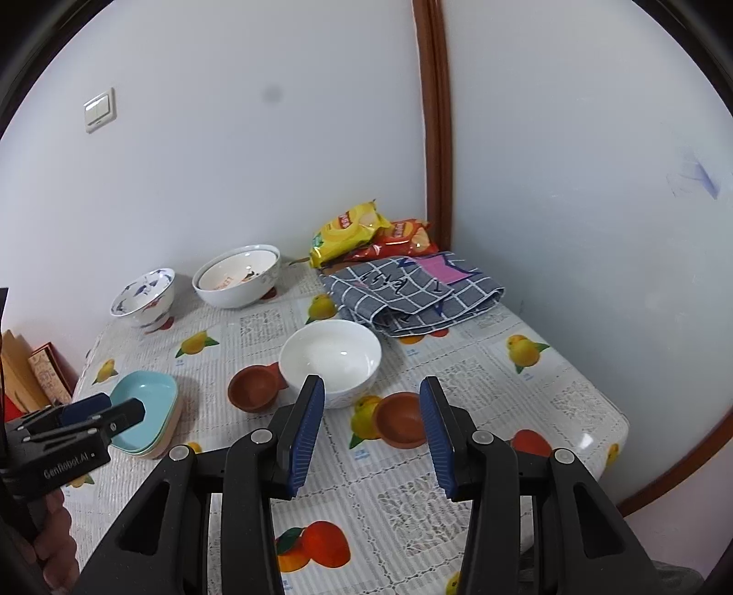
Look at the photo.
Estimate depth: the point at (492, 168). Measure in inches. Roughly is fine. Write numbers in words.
Twenty-one inches.
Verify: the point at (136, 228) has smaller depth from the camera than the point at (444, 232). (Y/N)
Y.
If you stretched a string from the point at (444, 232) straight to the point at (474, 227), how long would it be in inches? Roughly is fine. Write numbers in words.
Five inches.
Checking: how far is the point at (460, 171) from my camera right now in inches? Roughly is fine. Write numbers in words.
Twenty-four inches.
